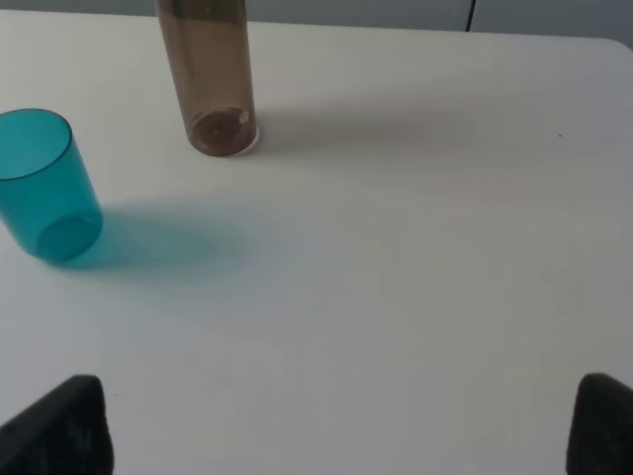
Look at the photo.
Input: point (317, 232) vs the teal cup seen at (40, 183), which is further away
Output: Point (317, 232)
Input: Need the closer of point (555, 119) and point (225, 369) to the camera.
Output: Point (225, 369)
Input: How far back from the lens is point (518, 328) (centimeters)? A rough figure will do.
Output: 40 cm
